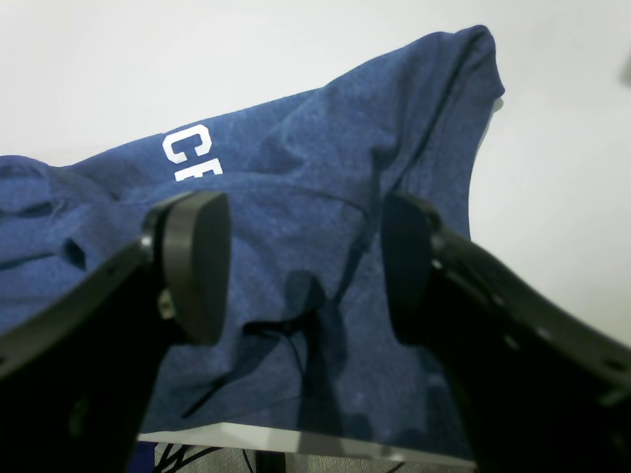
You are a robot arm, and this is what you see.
Depth estimate for the cloth at (310,163), please. No need to be exact. Answer: Approx. 19 cm.
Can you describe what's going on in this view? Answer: Two dark, blurry gripper fingers reach in from the lower left and right over a crumpled piece of blue fabric. The fabric has some white lettering partly hidden by its folds and lies on a plain, pale surface. A few cables can be seen below the near edge of that surface.
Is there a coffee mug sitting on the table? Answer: No, there is no mug on the table.
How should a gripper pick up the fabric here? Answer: Pinch one of the raised folds or a free edge gently between the two fingers, then lift slowly so it doesn't snag.
As seen in the photo, which lies farther from the camera: the surface at (297,73) or the surface at (23,242)? Answer: The surface at (23,242).
